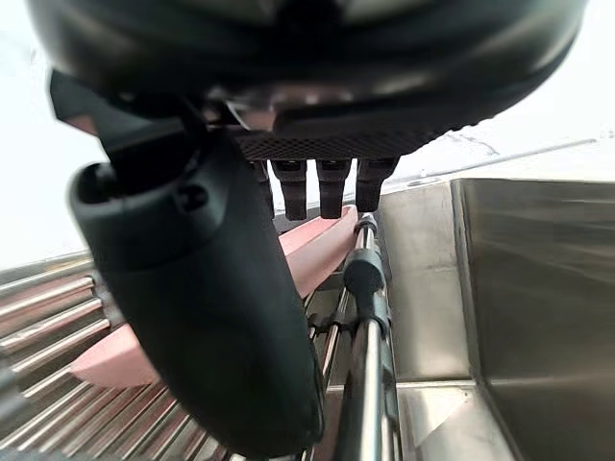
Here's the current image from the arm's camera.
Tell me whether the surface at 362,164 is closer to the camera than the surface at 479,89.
no
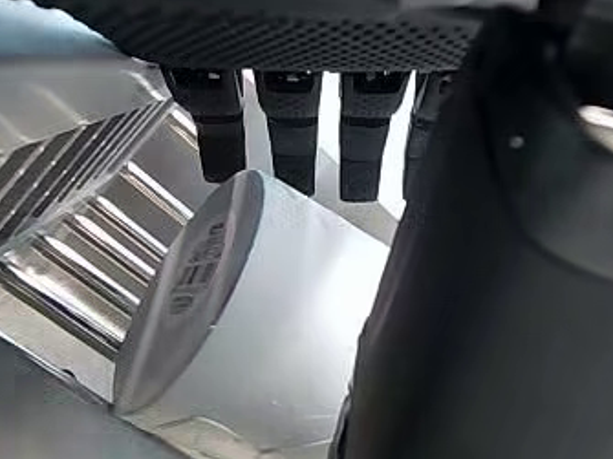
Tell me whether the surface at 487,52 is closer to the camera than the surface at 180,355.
yes
